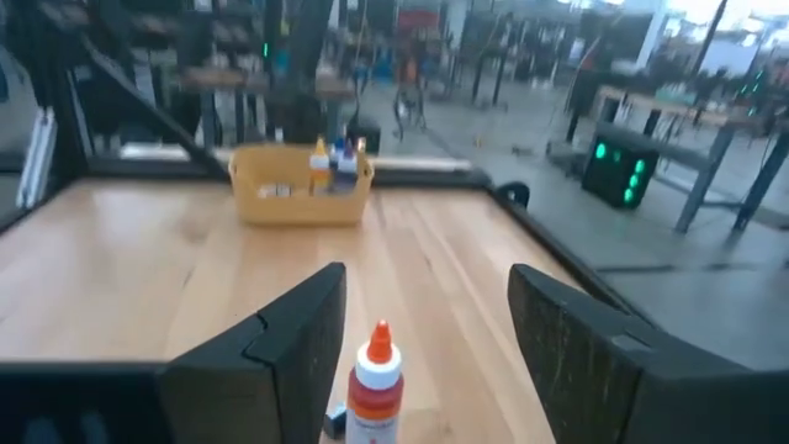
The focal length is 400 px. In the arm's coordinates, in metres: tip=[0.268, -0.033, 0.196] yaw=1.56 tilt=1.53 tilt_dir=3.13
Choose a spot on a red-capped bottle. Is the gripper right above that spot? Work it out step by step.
Red-capped bottle: at (375, 382)
Where the gripper would land: below the image
Error right in the image ≈ -0.009 m
Error up in the image ≈ 0.086 m
Image right, in the arm's axes = (cos(yaw), sin(yaw)) = (cos(1.56), sin(1.56)) = (0.011, 1.000)
Image up, in the arm's axes = (-sin(yaw), cos(yaw)) = (-1.000, 0.011)
Move = error right × image right + error up × image up = -0.009 × (0.011, 1.000) + 0.086 × (-1.000, 0.011) = (-0.086, -0.008) m
Target = tip + move = (0.268, -0.033) + (-0.086, -0.008) = (0.182, -0.041) m
Length of the move = √((-0.086)² + (-0.008)²) = 0.086 m
Lined up (within 0.02 m)? 0.086 ≥ 0.02, so no
